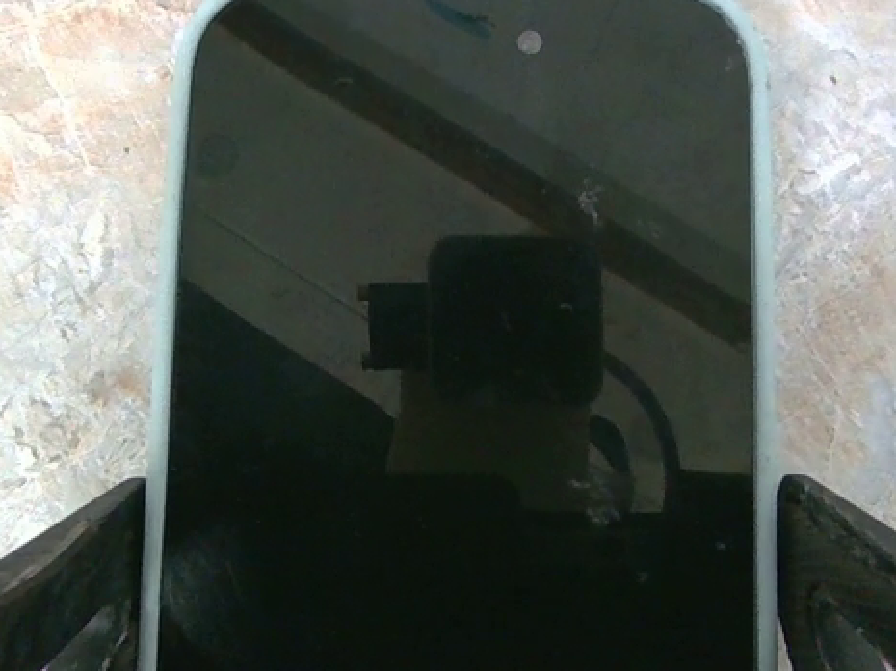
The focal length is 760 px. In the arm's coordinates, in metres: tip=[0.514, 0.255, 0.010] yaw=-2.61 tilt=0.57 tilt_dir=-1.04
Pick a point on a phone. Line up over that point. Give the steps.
Phone: pixel (465, 459)
Going straight down, the gripper lands at: (468, 519)
Offset right in the image ≈ 0.000 m
Offset up in the image ≈ 0.007 m
Image right, in the arm's axes = (cos(yaw), sin(yaw)) = (cos(-2.61), sin(-2.61)) = (-0.862, -0.507)
Image up, in the arm's axes = (-sin(yaw), cos(yaw)) = (0.507, -0.862)
Move = offset right × image right + offset up × image up = 0.000 × (-0.862, -0.507) + 0.007 × (0.507, -0.862) = (0.004, -0.006) m
Goal = tip + move = (0.514, 0.255) + (0.004, -0.006) = (0.518, 0.249) m
Length of the move = √(0.004² + (-0.006)²) = 0.007 m
Lined up before the move (within 0.02 m)? 0.007 < 0.02, so yes
